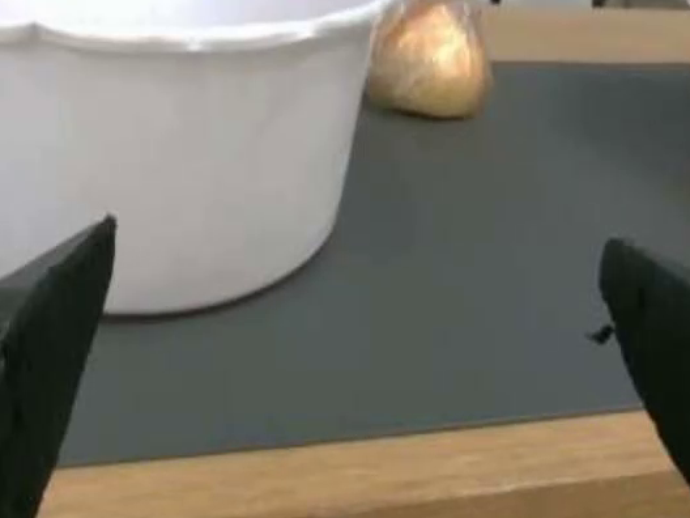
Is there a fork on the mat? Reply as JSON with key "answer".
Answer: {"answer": "no"}
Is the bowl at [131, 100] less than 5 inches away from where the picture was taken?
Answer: No.
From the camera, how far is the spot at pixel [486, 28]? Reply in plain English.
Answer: About 28.4 inches from the camera.
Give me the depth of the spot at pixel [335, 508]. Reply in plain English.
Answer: I'd say 8.2 inches.
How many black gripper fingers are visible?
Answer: There are two black gripper fingers visible.
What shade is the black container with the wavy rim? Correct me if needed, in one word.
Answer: White
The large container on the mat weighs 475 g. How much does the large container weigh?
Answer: The large container weighs 475 g.
